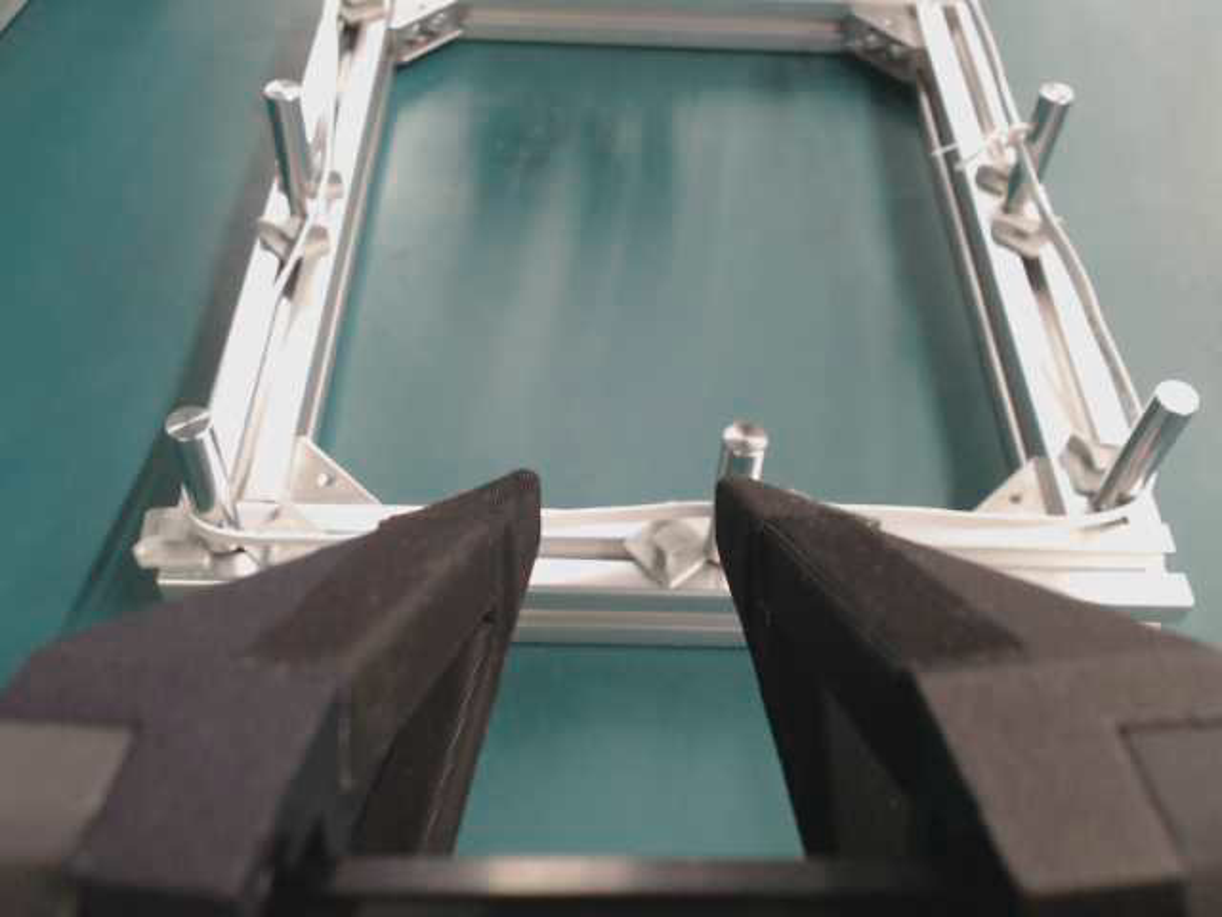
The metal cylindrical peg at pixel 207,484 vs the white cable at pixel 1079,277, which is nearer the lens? The metal cylindrical peg
